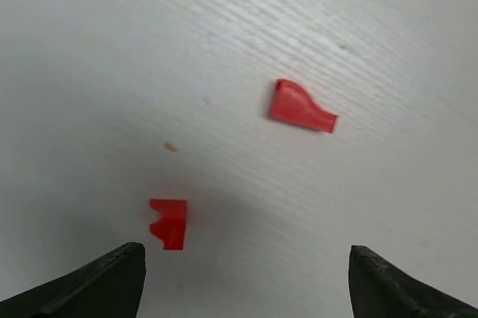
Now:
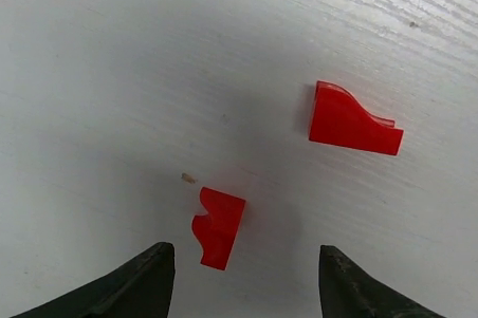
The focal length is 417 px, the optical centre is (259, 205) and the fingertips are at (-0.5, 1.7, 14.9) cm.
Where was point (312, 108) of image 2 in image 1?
[274, 96]
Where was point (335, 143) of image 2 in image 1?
[290, 121]
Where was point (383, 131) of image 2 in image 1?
[324, 115]
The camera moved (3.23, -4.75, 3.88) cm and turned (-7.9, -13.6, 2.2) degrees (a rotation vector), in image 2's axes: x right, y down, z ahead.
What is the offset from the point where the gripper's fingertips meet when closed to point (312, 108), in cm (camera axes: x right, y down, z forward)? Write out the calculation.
Same point in image 1: (274, 96)
Lens distortion: small
Without the rotation = (274, 96) rotated by (7.9, 13.6, -2.2) degrees = (373, 24)
Disparity in y = 24 - 108 = -84 px
Pixels from centre = 24 - 205 = -181 px
Depth = (focal length * move down - pixels from centre * move ahead) / disparity = (417 * (-4.75) - (-181) * 3.88) / (-84) = (-1980.75 - (-702.28)) / (-84) = -1278.47 / (-84) = 15.2 cm
Right of the camera = (x - centre x) * depth / focal length = (312 - 259) * 15.2 / 417 = 1.9 cm
Down from the camera = (y - centre y) * depth / focal length = (108 - 205) * 15.2 / 417 = -3.5 cm
Offset = (right, down, depth) - fingertips = (1.9, -3.5, 15.2) - (-0.5, 1.7, 14.9) = (2.4, -5.2, 0.3) cm
Between the fingers? no
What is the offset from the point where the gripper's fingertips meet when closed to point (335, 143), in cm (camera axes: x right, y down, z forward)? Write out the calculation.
Same point in image 1: (290, 121)
Lens distortion: small
Without the rotation = (290, 121) rotated by (7.9, 13.6, -2.2) degrees = (392, 50)
Disparity in y = 50 - 143 = -93 px
Pixels from centre = 50 - 205 = -155 px
Depth = (focal length * move down - pixels from centre * move ahead) / disparity = (417 * (-4.75) - (-155) * 3.88) / (-93) = (-1980.75 - (-601.4)) / (-93) = -1379.35 / (-93) = 14.8 cm
Right of the camera = (x - centre x) * depth / focal length = (335 - 259) * 14.8 / 417 = 2.7 cm
Down from the camera = (y - centre y) * depth / focal length = (143 - 205) * 14.8 / 417 = -2.2 cm
Offset = (right, down, depth) - fingertips = (2.7, -2.2, 14.8) - (-0.5, 1.7, 14.9) = (3.2, -3.9, -0.1) cm
Between the fingers? no
